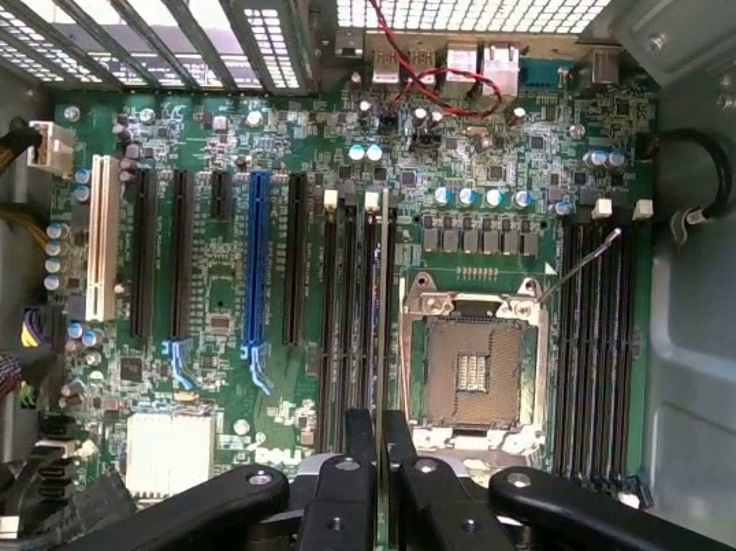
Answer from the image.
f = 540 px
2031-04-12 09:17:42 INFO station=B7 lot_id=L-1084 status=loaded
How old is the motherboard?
I can't tell the motherboard's age from the photo.
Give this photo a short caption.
Gripper over a green computer motherboard
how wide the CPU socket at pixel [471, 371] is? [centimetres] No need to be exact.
5 cm
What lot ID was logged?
The logged lot ID is L-1084.
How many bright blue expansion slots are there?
One
